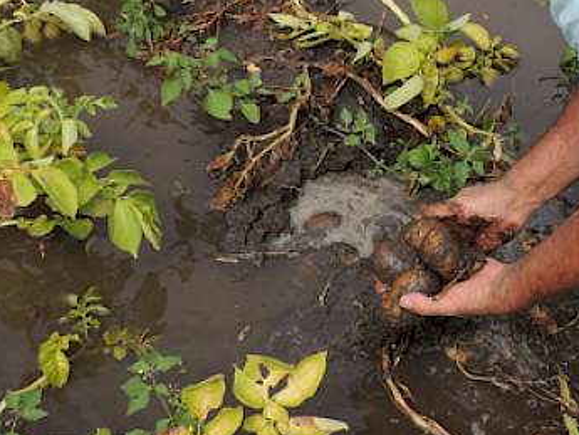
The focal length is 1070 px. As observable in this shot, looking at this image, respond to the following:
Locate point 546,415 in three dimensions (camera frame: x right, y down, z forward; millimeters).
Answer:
(636, 492, 2635)

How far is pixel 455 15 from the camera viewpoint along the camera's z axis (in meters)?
3.57

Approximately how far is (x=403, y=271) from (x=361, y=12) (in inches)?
46.4

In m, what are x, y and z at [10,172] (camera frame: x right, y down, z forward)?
(-0.64, -0.11, 2.61)

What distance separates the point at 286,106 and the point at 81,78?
66 centimetres

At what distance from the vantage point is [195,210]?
120 inches

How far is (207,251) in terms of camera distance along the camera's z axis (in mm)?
2982

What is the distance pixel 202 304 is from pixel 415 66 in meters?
0.86

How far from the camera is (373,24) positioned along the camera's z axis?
3521 mm

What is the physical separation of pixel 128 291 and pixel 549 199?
114 centimetres

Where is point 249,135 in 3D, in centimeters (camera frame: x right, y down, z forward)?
(-11, -24, 315)

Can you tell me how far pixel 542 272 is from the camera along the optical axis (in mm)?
2242

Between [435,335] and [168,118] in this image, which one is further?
[168,118]

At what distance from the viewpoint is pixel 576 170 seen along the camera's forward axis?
264cm

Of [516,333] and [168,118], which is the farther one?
[168,118]

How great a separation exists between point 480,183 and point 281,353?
716 millimetres

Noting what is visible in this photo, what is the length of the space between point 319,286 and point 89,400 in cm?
64

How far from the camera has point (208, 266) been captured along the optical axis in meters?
2.95

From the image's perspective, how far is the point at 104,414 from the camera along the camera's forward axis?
266 centimetres

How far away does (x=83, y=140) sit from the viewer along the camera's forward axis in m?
3.17
